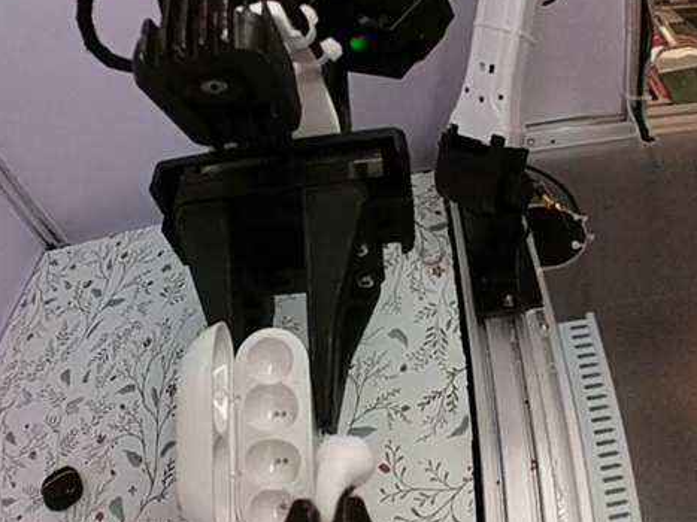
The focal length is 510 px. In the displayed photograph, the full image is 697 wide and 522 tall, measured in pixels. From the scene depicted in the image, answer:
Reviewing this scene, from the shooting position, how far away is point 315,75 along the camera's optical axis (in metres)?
0.166

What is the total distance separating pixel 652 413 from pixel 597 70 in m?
0.461

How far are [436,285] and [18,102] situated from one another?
0.689m

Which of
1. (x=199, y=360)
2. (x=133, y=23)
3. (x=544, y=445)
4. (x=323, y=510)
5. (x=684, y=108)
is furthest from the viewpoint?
(x=684, y=108)

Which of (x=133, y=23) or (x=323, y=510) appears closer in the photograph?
(x=323, y=510)

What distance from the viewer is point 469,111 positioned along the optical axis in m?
0.441

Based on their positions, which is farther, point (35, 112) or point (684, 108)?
point (35, 112)

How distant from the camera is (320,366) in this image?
0.506ft

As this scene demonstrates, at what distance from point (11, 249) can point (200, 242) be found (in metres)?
0.819

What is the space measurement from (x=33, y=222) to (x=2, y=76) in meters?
0.298

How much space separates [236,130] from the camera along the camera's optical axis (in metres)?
0.144

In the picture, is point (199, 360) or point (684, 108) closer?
point (199, 360)

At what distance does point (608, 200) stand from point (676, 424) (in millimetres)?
287

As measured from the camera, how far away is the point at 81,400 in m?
0.560

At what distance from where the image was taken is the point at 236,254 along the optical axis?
175 millimetres

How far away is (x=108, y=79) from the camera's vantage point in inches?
25.43

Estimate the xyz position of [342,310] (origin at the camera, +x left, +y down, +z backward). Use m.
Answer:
(0.002, 0.016, -0.164)

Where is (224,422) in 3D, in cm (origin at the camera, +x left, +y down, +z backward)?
(3.5, 4.6, -13.6)

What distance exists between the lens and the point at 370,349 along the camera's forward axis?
511 mm

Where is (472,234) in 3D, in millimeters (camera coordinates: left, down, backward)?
(-131, -28, -529)

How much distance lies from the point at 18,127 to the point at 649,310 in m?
0.922

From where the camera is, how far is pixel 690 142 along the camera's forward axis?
0.583 m

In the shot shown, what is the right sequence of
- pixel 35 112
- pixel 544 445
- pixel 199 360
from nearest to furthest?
pixel 199 360 → pixel 544 445 → pixel 35 112
